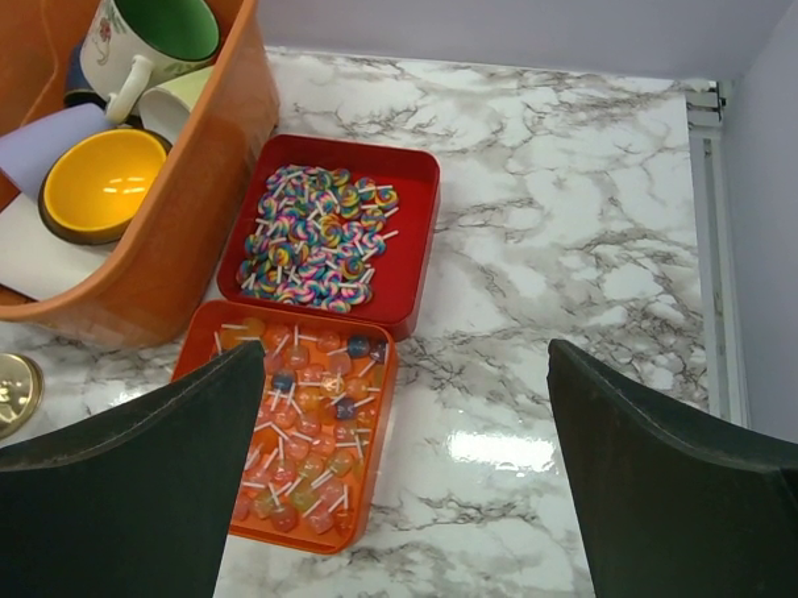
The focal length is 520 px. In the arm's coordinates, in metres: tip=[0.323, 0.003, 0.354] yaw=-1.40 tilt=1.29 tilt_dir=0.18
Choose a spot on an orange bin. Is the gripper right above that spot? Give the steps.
Orange bin: at (141, 298)
Where the gripper would land: (433, 463)
Error right in the picture ≈ -0.231 m
Error up in the picture ≈ 0.120 m
Picture right, in the arm's axes = (cos(yaw), sin(yaw)) = (cos(-1.40), sin(-1.40)) = (0.170, -0.985)
Picture up, in the arm's axes = (-sin(yaw), cos(yaw)) = (0.985, 0.170)
Move = error right × picture right + error up × picture up = -0.231 × (0.170, -0.985) + 0.120 × (0.985, 0.170) = (0.079, 0.248) m
Target = tip + move = (0.323, 0.003) + (0.079, 0.248) = (0.402, 0.251) m
Length of the move = √(0.079² + 0.248²) = 0.260 m
Lined up (within 0.02 m)? 0.260 ≥ 0.02, so no
